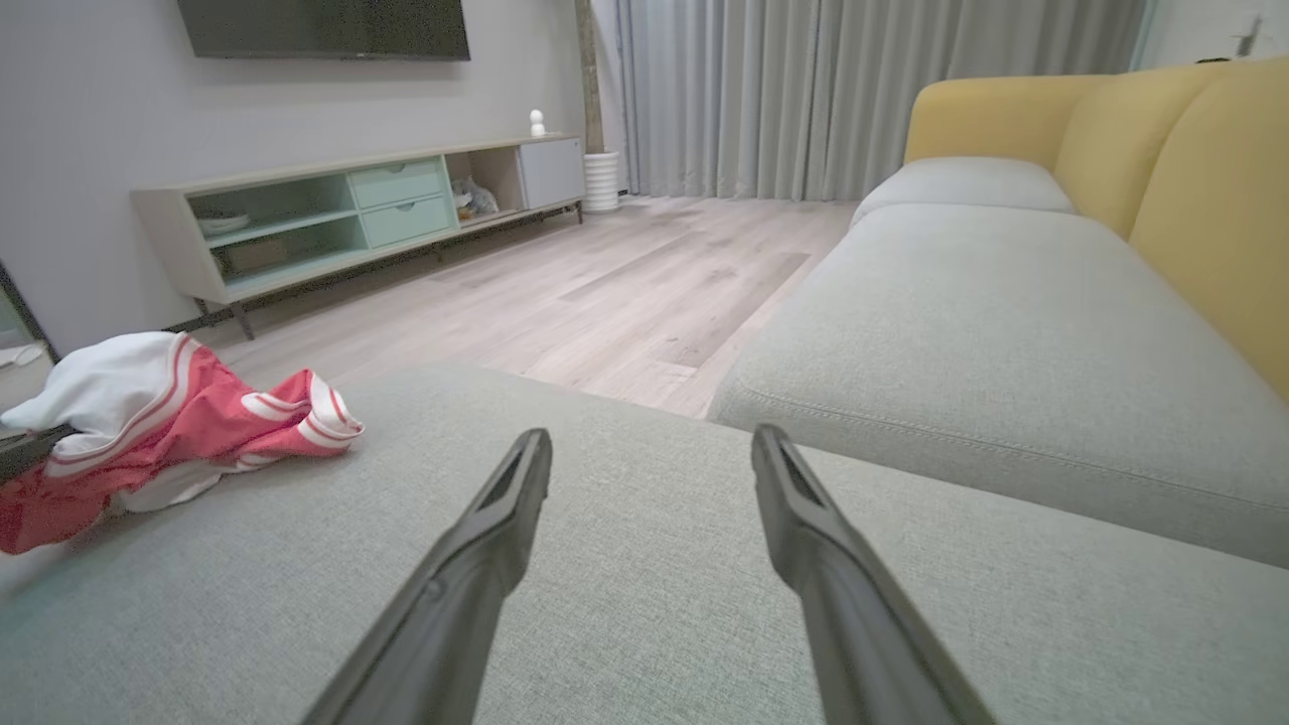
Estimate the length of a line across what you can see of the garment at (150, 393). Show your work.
Physical size ≈ 13.2 cm
Opposite edges: (132, 333), (185, 501)
Size in the image = sqrt((185 - 132)^2 + (501 - 333)^2) = 176 px
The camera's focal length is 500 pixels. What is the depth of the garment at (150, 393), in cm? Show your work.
Distance = focal length * physical size / size in the image = 500 * 13.2 / 176 = 37.5 cm
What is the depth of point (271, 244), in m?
1.861
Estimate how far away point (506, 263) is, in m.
2.377
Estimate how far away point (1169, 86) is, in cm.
105.6
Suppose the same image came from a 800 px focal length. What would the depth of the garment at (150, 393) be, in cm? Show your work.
Distance = focal length * physical size / size in the image = 800 * 13.2 / 176 = 60.0 cm
